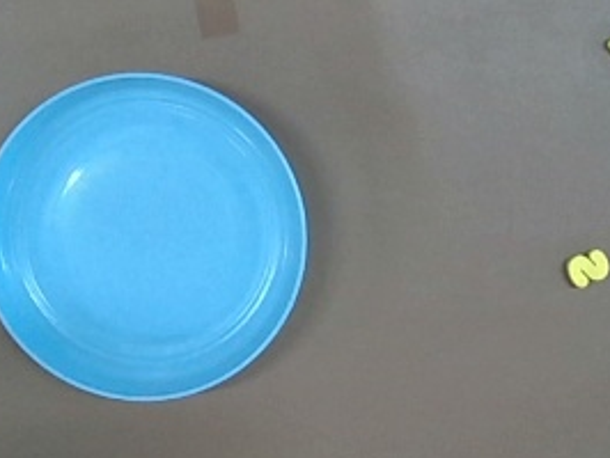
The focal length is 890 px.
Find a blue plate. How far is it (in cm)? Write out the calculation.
Location: (141, 232)
Edges: (142, 74), (142, 399)
Apparent span = 399 - 74 = 325 px
Real span ≈ 19.7 cm
Depth = focal length × real span / apparent span = 890 × 19.7 / 325 = 53.9 cm
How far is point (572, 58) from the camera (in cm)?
54.7
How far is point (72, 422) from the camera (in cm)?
56.4
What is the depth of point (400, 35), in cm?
54.6
